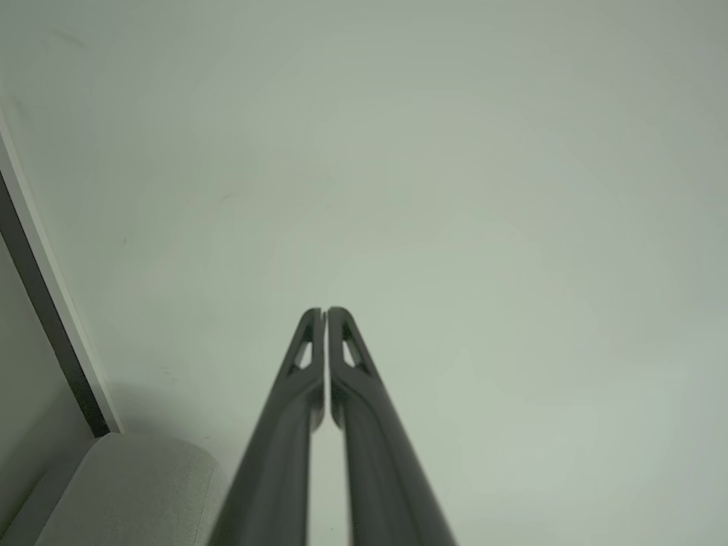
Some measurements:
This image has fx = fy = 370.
Input: From this vantage point, how far off is the spot at pixel 610,292 in inches? Format: JSON
Output: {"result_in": 27.7}
Input: Between the spot at pixel 587,375 and the spot at pixel 206,169, what's closest to the camera? Format: JSON
Output: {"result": "spot at pixel 206,169"}
Input: I want the one farther from the camera, the spot at pixel 636,289 or the spot at pixel 646,143. Format: JSON
Output: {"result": "spot at pixel 636,289"}
Input: How much distance separates the camera from the spot at pixel 289,221 in inches? Format: JSON
Output: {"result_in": 22.7}
Input: how far the spot at pixel 206,169 from the spot at pixel 587,375
Answer in inches. Format: JSON
Output: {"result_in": 32.2}
Input: For this image, determine the depth of the spot at pixel 340,261. Answer in inches. Format: JSON
Output: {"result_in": 24.3}
